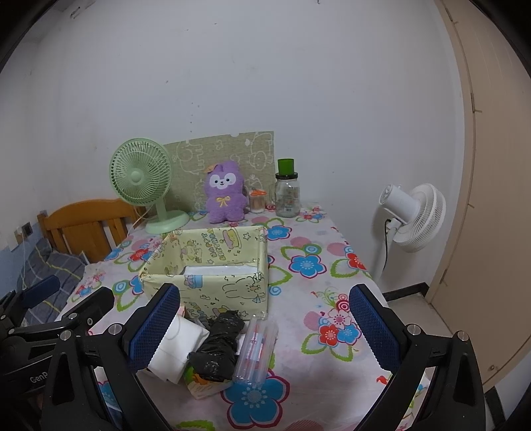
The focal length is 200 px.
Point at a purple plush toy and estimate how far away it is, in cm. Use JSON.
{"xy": [226, 194], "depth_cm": 64.5}
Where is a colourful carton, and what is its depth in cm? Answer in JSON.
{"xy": [202, 385], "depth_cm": 18.0}
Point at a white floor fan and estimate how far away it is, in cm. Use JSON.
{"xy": [415, 215], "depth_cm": 60.6}
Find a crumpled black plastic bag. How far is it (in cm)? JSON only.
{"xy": [219, 348], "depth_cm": 20.1}
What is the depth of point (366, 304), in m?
0.087
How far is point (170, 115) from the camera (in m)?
0.624
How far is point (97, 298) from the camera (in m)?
0.102
